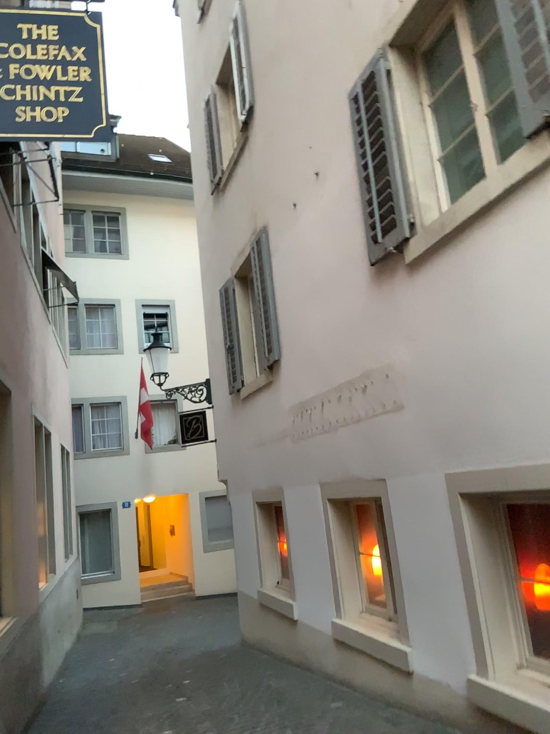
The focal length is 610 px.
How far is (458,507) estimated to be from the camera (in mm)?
3617

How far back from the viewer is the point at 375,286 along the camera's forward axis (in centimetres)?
448

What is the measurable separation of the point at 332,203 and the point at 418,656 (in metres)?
3.42

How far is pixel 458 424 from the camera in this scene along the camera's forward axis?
363 cm

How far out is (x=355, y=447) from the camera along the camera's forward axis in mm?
4891

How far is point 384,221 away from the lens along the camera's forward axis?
4.23 metres

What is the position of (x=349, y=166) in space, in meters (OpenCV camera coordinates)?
(0.58, -1.48, 4.69)

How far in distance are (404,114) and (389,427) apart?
2155 millimetres

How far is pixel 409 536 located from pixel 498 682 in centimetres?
104

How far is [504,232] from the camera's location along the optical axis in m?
3.16

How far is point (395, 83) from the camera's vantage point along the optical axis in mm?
4160

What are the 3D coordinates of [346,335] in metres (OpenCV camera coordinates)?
(0.58, -0.19, 4.87)

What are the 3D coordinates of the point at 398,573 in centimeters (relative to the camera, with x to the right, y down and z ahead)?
(90, 154, 441)

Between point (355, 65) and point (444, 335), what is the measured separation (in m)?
2.27

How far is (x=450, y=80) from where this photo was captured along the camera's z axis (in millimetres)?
3955

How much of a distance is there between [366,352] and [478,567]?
171 cm

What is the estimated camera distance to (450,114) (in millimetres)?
3961
